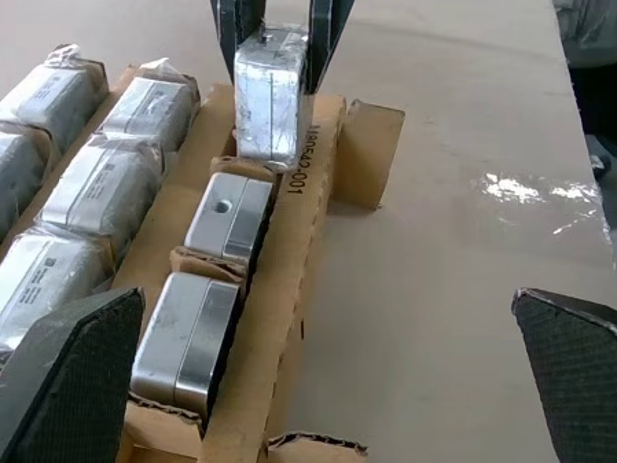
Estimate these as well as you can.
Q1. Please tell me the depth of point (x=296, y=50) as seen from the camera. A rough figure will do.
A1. 7 in

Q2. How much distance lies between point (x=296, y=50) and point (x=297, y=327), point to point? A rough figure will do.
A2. 4 in

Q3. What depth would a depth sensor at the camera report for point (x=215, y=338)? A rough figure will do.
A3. 6 in

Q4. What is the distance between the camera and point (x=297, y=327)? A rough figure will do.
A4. 7 in

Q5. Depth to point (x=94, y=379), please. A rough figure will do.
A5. 3 in

